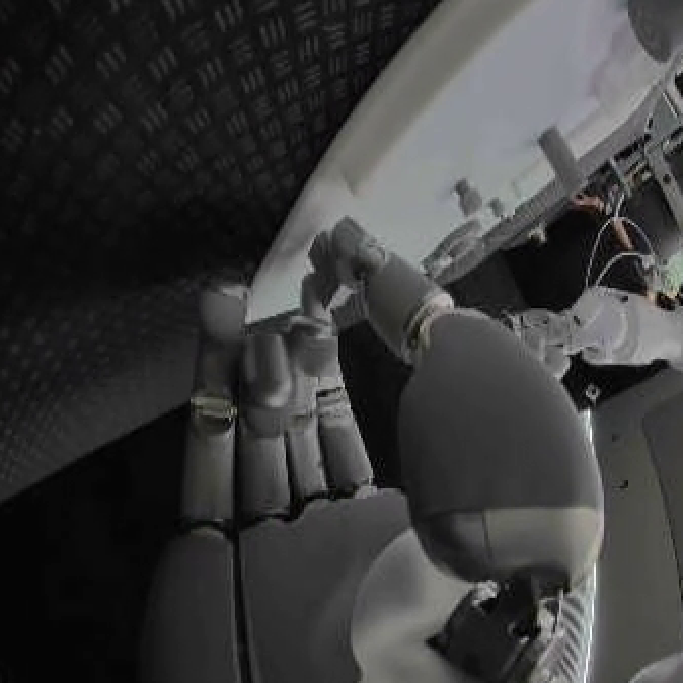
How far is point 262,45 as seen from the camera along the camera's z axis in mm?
52

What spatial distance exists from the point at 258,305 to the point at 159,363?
0.073 m

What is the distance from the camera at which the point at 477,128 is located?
0.297 ft

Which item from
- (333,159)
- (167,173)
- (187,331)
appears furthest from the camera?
(187,331)

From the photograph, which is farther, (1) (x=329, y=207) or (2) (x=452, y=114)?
(1) (x=329, y=207)

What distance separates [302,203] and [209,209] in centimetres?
3.9

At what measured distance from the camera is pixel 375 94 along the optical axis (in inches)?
3.04

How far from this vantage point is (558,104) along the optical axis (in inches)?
3.80

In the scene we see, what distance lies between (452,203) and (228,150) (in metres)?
0.133

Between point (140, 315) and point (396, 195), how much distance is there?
12.4 cm

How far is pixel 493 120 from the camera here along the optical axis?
0.089 m

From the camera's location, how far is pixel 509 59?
0.060 m

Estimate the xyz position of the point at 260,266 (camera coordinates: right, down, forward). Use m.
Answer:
(-0.043, -0.031, 0.141)

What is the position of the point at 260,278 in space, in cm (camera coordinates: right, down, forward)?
(-4.4, -2.7, 14.5)

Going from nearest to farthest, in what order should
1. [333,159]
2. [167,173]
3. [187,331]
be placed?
[167,173] < [333,159] < [187,331]

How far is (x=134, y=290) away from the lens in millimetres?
96

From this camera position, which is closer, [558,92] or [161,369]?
[558,92]

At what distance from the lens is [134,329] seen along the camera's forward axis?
115 mm

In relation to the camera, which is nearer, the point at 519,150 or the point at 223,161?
the point at 223,161

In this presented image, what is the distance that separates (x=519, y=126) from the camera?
4.00 inches

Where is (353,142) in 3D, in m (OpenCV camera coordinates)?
(0.003, -0.057, 0.088)

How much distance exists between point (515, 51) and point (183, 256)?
0.135 m

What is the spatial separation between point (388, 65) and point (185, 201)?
0.250 feet
